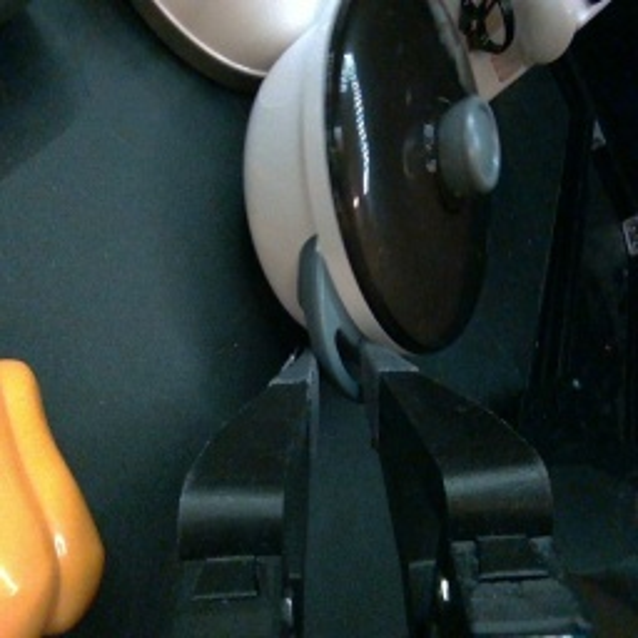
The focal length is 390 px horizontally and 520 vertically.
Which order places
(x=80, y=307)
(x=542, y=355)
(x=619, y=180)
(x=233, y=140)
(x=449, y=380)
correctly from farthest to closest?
(x=619, y=180), (x=542, y=355), (x=449, y=380), (x=233, y=140), (x=80, y=307)

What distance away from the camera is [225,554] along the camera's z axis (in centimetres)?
7.1

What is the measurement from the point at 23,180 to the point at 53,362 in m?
0.05

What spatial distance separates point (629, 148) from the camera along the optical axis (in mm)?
523

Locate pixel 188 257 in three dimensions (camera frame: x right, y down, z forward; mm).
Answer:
(-55, -20, 165)

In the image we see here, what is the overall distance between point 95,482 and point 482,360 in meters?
0.24

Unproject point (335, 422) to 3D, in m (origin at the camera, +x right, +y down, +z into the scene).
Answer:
(0.008, 0.038, 0.195)

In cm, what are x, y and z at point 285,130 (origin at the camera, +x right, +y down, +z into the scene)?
(-1.1, -4.5, 12.4)

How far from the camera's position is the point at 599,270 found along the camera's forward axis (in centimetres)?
46.6

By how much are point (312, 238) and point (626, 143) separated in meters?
0.60

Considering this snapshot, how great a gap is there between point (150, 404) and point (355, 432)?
10.0 centimetres

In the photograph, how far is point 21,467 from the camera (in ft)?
0.31

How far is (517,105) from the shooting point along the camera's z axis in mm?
407

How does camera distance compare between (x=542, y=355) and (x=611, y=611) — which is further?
(x=542, y=355)

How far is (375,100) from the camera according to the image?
116mm

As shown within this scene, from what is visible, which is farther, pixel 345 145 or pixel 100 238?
pixel 100 238

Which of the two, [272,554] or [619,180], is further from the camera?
[619,180]

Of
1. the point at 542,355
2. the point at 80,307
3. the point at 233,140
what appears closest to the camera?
the point at 80,307

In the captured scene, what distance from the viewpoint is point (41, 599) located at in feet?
0.28

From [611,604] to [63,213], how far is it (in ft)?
0.97

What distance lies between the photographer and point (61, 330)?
0.439 ft

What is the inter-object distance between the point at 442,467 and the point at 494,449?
0.01 meters

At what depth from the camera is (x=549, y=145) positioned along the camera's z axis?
43.8 cm
